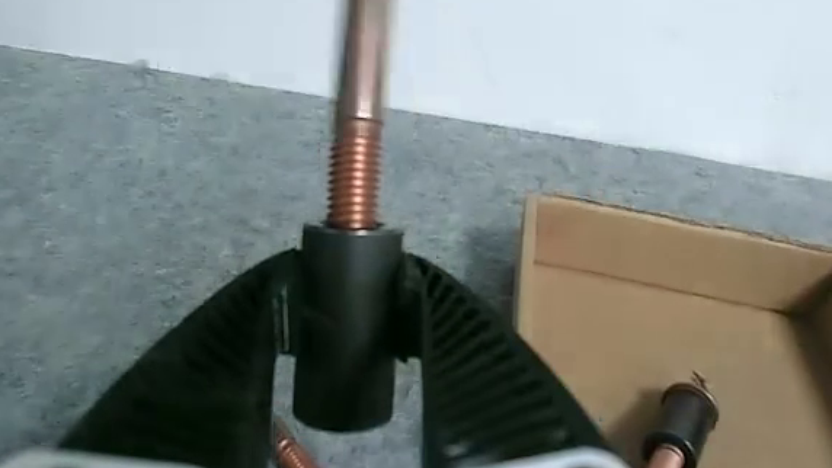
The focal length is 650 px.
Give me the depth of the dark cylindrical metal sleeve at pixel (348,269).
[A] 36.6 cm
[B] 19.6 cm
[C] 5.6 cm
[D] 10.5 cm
D
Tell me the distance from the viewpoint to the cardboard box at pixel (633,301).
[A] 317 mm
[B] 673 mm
A
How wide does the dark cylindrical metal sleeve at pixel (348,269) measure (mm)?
16 mm
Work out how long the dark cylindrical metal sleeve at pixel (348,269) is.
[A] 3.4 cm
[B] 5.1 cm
A
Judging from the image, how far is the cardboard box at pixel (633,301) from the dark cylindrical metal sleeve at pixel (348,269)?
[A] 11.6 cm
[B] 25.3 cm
B
